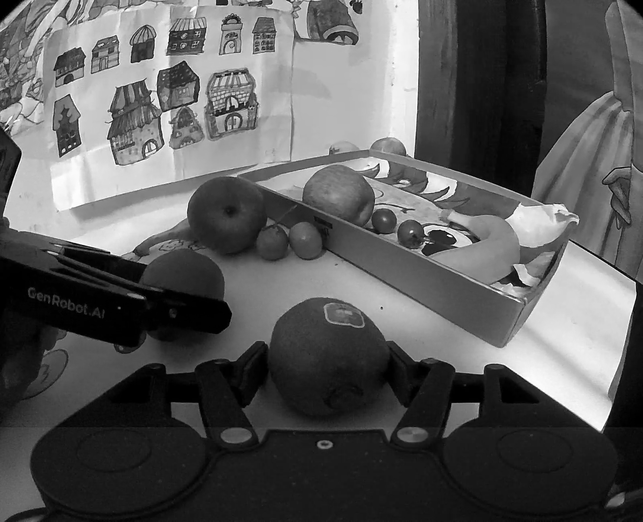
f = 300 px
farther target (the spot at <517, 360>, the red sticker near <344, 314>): The spot at <517, 360>
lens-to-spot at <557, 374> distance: 14 cm
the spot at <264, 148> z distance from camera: 43 cm
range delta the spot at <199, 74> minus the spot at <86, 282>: 23 cm
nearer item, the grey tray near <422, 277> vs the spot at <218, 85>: The grey tray near <422, 277>
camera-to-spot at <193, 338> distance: 18 cm
